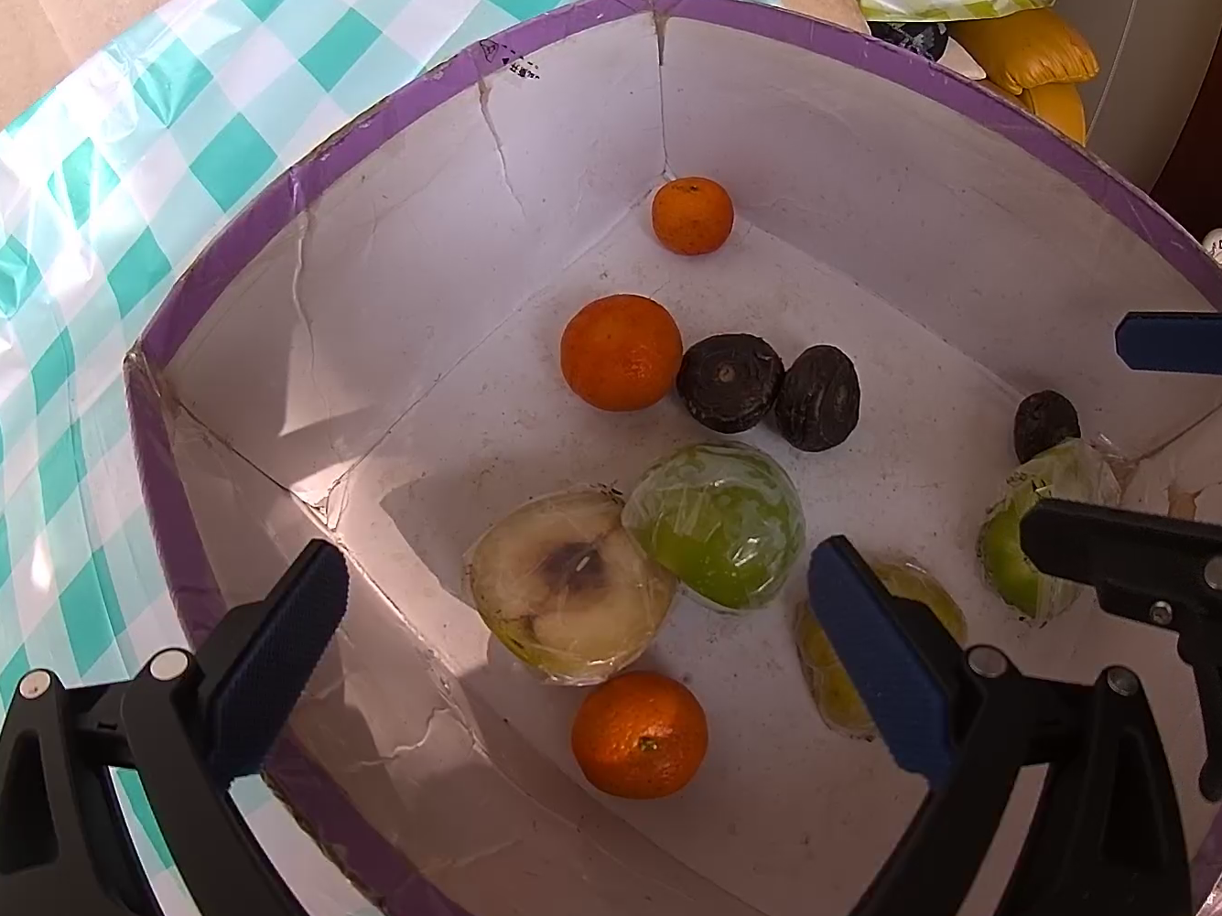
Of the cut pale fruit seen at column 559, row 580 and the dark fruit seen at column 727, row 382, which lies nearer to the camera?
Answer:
the cut pale fruit
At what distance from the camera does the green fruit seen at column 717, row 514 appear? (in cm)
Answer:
14.9 cm
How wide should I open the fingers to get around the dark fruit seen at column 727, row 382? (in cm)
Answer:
3.7 cm
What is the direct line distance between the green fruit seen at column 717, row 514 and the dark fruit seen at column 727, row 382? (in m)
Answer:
0.064 m
